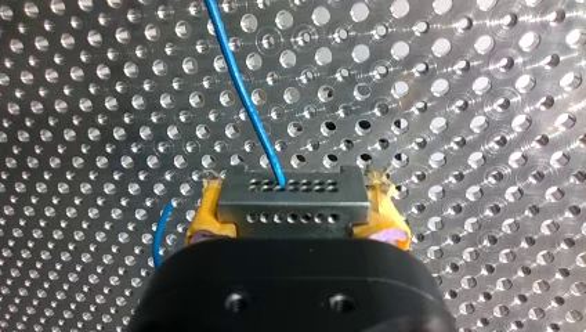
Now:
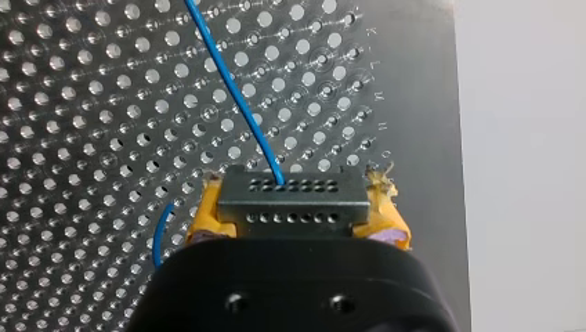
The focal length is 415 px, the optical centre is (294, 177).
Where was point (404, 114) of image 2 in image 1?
out of view
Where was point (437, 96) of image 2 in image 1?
out of view
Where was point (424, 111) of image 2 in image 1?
out of view
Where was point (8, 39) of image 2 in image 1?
out of view
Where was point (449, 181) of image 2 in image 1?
out of view
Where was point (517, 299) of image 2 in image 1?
out of view
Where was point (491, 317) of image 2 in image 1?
out of view
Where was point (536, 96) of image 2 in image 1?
out of view
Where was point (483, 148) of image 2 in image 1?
out of view
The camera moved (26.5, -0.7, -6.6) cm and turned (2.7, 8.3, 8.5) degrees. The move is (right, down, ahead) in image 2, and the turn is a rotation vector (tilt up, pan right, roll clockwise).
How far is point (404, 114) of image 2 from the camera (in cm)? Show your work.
Same point in image 1: out of view, so can't triangulate
Depth by eye ≈ 30.0 cm
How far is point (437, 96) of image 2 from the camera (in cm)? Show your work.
Same point in image 1: out of view, so can't triangulate
Depth by eye ≈ 29.5 cm
